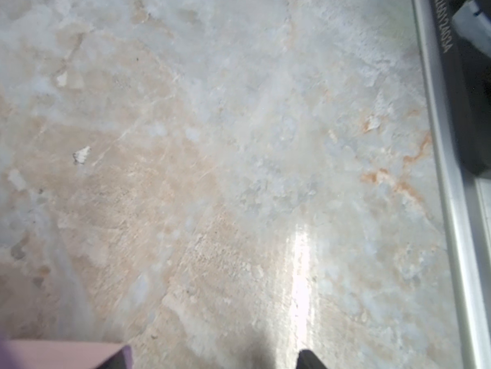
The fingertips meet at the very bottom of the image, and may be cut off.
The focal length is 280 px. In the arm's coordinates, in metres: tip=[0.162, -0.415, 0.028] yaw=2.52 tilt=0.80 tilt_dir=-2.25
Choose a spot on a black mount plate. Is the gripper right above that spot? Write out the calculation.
Black mount plate: at (472, 124)
Spot straight below the gripper: (212, 352)
Offset right in the picture ≈ 0.139 m
Offset up in the picture ≈ 0.102 m
Picture right, in the arm's axes = (cos(yaw), sin(yaw)) = (cos(2.52), sin(2.52)) = (-0.813, 0.582)
Picture up, in the arm's axes = (-sin(yaw), cos(yaw)) = (-0.582, -0.813)
Move = offset right × picture right + offset up × picture up = 0.139 × (-0.813, 0.582) + 0.102 × (-0.582, -0.813) = (-0.172, -0.002) m
Target = tip + move = (0.162, -0.415) + (-0.172, -0.002) = (-0.010, -0.417) m
Distance to move = √((-0.172)² + (-0.002)²) = 0.172 m
Lined up (within 0.02 m)? 0.172 ≥ 0.02, so no
